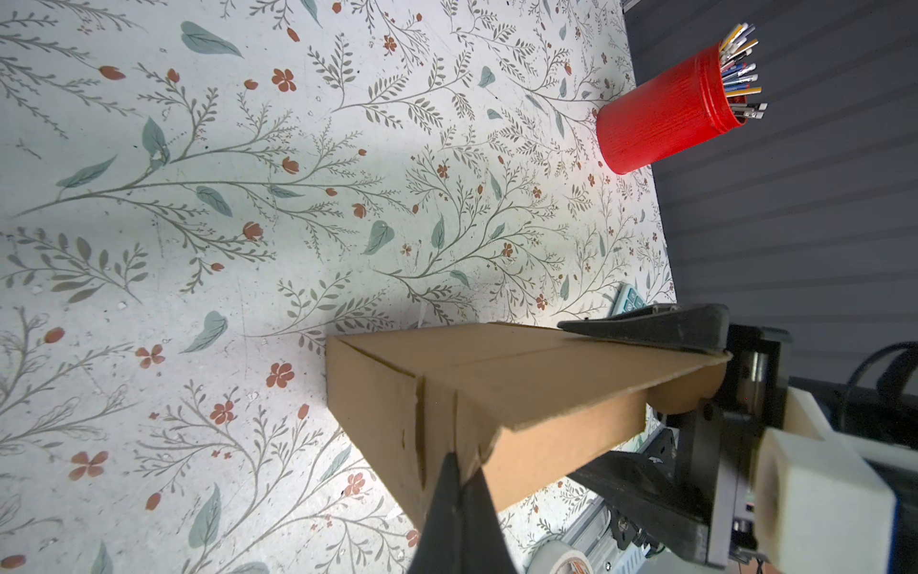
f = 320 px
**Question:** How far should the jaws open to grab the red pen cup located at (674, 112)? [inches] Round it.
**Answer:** 4 inches

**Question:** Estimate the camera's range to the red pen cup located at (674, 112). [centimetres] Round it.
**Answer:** 41 centimetres

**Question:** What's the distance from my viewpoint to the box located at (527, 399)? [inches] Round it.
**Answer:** 4 inches

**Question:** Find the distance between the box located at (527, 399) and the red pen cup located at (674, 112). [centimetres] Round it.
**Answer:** 47 centimetres

